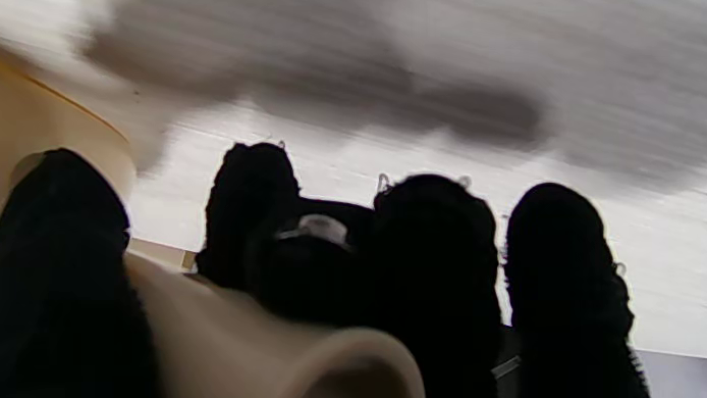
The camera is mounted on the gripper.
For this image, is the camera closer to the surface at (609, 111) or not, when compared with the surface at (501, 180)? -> yes
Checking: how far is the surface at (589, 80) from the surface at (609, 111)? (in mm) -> 11mm
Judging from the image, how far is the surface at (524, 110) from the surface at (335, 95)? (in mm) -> 37mm
